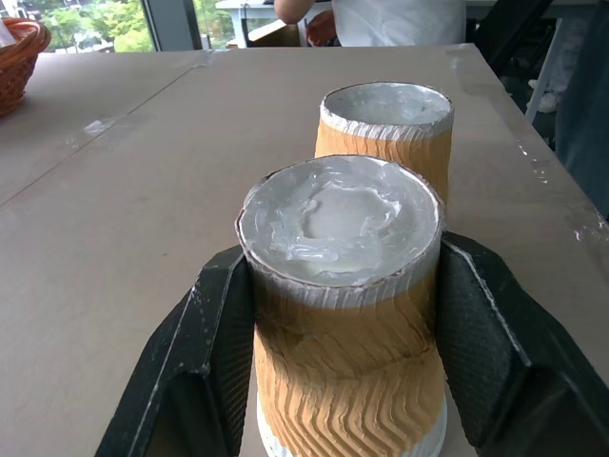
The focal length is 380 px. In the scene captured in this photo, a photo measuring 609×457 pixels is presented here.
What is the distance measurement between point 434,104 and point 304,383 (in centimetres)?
11.6

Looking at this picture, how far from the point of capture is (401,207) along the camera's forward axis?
9.4 centimetres

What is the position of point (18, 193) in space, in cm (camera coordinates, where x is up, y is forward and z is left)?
(2.6, 26.6, 20.5)

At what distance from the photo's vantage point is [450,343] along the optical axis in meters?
0.081

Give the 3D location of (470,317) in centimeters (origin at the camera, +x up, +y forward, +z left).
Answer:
(-1.7, 7.1, -3.2)

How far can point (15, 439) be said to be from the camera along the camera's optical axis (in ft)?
0.411

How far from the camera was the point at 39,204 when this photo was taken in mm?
253

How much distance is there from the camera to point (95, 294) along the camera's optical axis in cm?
18.0

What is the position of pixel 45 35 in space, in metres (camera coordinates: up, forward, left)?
(0.212, 0.403, 0.282)

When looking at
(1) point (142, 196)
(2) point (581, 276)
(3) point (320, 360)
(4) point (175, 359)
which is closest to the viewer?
(4) point (175, 359)

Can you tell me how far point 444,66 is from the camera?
453mm

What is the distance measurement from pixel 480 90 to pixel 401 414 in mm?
378

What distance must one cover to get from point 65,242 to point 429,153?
0.204 m

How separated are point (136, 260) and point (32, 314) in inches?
2.01

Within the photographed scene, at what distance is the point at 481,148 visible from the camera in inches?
11.21

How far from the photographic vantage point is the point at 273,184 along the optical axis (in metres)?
0.107

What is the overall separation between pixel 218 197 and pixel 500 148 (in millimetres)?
213

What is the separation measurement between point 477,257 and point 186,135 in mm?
303

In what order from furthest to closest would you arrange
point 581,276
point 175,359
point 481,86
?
point 481,86, point 581,276, point 175,359

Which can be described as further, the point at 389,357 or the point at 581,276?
the point at 581,276

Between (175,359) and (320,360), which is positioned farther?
(320,360)

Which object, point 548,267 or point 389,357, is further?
point 548,267

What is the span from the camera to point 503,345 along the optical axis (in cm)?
6.1
